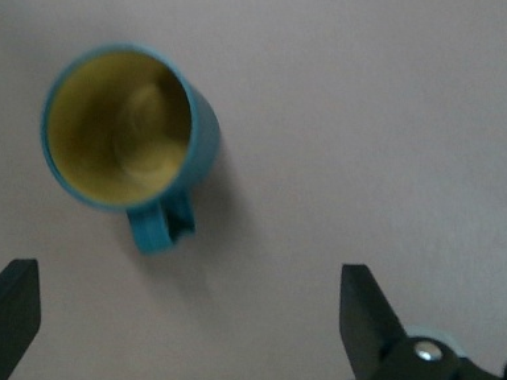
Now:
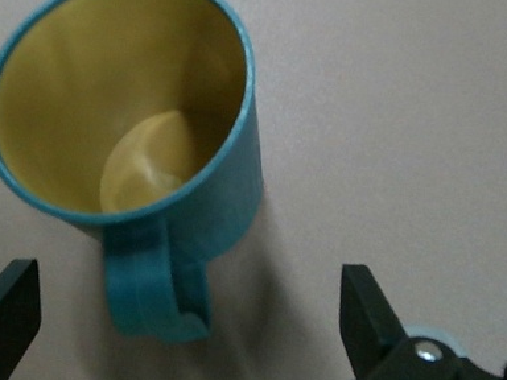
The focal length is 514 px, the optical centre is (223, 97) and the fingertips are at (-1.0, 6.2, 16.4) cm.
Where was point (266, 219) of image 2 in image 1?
[222, 151]
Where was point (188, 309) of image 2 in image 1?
[180, 228]
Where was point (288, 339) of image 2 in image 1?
[243, 221]
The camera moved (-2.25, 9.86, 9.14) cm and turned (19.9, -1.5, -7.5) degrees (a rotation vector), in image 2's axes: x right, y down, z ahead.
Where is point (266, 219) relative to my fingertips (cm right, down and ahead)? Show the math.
In image 1: (222, 151)
Lens distortion: small
Corrected for the turn = (222, 151) rotated by (-19.9, 1.5, 7.5) degrees = (216, 346)
Parallax in y = 346 - 219 = 127 px
Pixels from centre = 346 - 97 = 249 px
Depth = (focal length * move down - pixels from centre * move ahead) / parallax = (514 * 9.86 - 249 * 9.14) / 127 = (5068.04 - 2275.86) / 127 = 2792.18 / 127 = 22.0 cm
Right of the camera = (x - centre x) * depth / focal length = (266 - 223) * 22.0 / 514 = 1.8 cm
Down from the camera = (y - centre y) * depth / focal length = (219 - 97) * 22.0 / 514 = 5.2 cm
Offset = (right, down, depth) - fingertips = (1.8, 5.2, 22.0) - (-1.0, 6.2, 16.4) = (2.8, -1.0, 5.6) cm
Is that point where the fingertips would close? no
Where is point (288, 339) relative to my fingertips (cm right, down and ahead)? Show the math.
In image 1: (243, 221)
Lens distortion: small
Corrected for the turn = (243, 221) rotated by (-19.9, 1.5, 7.5) degrees = (229, 439)
Parallax in y = 439 - 339 = 100 px
Pixels from centre = 439 - 97 = 342 px
Depth = (focal length * move down - pixels from centre * move ahead) / parallax = (514 * 9.86 - 342 * 9.14) / 100 = (5068.04 - 3125.88) / 100 = 1942.16 / 100 = 19.4 cm
Right of the camera = (x - centre x) * depth / focal length = (288 - 223) * 19.4 / 514 = 2.5 cm
Down from the camera = (y - centre y) * depth / focal length = (339 - 97) * 19.4 / 514 = 9.1 cm
Offset = (right, down, depth) - fingertips = (2.5, 9.1, 19.4) - (-1.0, 6.2, 16.4) = (3.5, 2.9, 3.0) cm
Is that point where the fingertips would close? no
